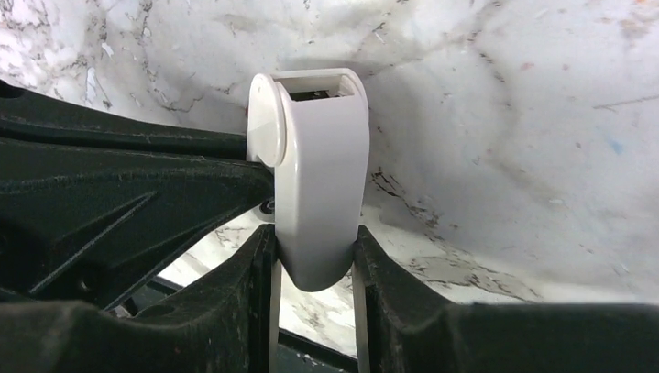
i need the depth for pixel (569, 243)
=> The z-distance from the camera to pixel (569, 243) is 4.7 in.
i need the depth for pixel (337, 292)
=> The z-distance from the camera to pixel (337, 292) is 7.8 in.
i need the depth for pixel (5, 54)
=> The z-distance from the camera to pixel (5, 54) is 9.7 in.
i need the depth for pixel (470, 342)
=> The z-distance from the camera to pixel (470, 342) is 1.3 in.
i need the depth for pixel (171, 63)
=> The z-distance from the camera to pixel (171, 63) is 6.7 in.
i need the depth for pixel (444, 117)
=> The z-distance from the camera to pixel (444, 117) is 4.7 in.
